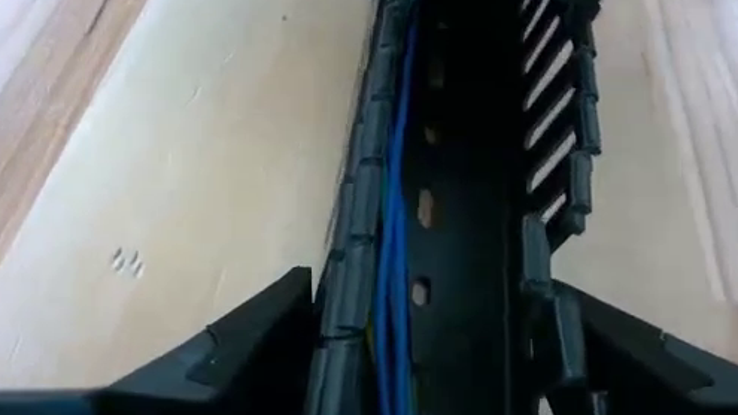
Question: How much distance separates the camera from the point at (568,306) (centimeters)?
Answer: About 8.4 cm

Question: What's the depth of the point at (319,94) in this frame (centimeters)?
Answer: About 15.6 cm

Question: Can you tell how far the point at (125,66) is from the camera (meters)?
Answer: About 0.148 m

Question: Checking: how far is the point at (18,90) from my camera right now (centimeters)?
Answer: About 13.8 cm

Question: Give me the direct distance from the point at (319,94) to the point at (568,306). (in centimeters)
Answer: About 10.3 cm

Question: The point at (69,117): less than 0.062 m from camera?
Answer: No

